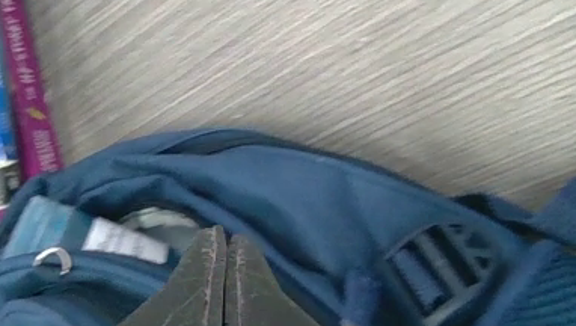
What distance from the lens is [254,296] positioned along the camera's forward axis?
0.104 meters

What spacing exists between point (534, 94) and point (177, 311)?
0.199 metres

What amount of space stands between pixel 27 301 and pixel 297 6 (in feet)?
0.574

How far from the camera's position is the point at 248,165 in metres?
0.274

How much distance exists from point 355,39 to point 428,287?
11.9 cm

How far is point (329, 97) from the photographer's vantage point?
0.984 ft

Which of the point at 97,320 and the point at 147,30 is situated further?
the point at 147,30

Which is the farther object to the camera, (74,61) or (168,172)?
(74,61)

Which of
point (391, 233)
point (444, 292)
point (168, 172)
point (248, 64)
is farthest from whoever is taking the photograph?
point (248, 64)

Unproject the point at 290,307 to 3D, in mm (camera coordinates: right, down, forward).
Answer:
(0, 22, 101)

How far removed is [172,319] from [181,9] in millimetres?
271

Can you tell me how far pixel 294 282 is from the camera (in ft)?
0.804

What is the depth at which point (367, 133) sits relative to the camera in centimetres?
29.1

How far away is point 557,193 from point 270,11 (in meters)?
0.151

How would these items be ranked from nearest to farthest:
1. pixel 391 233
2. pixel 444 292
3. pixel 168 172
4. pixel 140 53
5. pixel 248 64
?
pixel 444 292, pixel 391 233, pixel 168 172, pixel 248 64, pixel 140 53

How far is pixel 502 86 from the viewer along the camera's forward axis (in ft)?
0.857

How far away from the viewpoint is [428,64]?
0.276 m

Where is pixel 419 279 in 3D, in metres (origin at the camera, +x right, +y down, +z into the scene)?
(0.045, 0.040, 0.227)

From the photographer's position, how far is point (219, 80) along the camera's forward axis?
0.331 m

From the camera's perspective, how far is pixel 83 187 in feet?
0.990

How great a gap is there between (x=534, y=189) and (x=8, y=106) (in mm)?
292

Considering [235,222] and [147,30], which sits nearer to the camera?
[235,222]

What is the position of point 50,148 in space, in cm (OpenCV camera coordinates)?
(-14.6, -0.9, 38.9)
